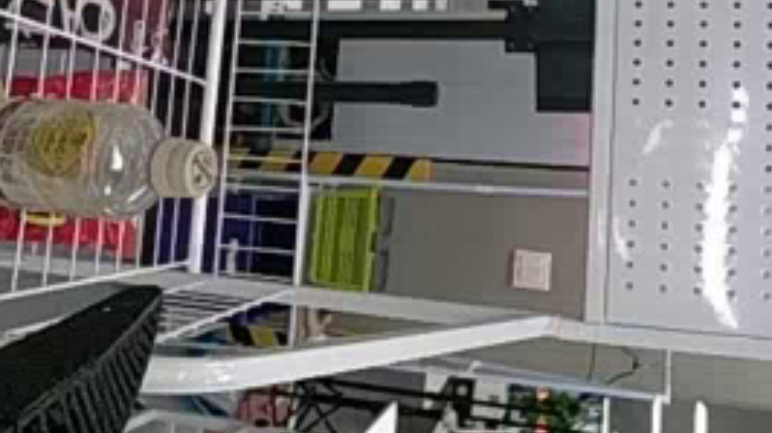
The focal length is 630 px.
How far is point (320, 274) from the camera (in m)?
1.927
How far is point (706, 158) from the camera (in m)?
0.486
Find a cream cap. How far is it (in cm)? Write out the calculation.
Location: (184, 170)
Endpoints: (152, 167), (216, 167)
Apparent size = 216 - 152 = 64 px
Actual size ≈ 3.2 cm
Depth = focal length · actual size / apparent size = 630 · 3.2 / 64 = 31.5 cm
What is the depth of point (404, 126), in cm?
227.4
